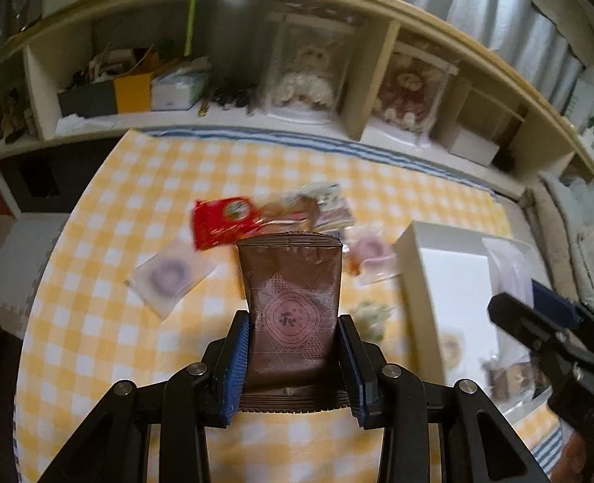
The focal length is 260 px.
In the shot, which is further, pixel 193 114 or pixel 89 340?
pixel 193 114

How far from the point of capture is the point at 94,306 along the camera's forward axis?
21.1cm

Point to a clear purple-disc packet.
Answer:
(169, 275)

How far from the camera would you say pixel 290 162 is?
38.9cm

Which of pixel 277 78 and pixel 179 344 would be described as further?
pixel 277 78

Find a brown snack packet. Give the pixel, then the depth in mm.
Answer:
(291, 309), 109 mm

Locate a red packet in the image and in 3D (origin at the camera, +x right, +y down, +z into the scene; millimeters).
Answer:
(225, 223), at (-76, -20, 283)

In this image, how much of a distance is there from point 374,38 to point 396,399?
47.8 cm

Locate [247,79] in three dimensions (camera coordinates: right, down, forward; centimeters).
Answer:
(-12.1, -40.3, 57.4)

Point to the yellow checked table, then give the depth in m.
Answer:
(103, 330), 0.203 m

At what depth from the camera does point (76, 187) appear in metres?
0.509

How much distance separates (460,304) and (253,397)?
32.9 centimetres

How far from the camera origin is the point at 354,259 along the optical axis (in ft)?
1.038

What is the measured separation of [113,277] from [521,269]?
0.632 m

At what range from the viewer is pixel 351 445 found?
19.9 cm

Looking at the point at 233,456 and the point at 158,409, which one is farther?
the point at 233,456

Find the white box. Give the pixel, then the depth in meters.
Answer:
[448, 280], 0.337 meters

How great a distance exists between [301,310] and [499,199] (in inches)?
27.00

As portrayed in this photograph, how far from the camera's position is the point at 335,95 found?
467mm

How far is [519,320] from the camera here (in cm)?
13.3

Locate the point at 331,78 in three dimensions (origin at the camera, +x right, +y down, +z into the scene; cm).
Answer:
(6.7, -30.9, 44.2)

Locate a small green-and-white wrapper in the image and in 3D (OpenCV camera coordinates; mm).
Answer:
[371,315], at (81, 80, 280)

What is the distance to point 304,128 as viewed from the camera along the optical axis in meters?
0.464
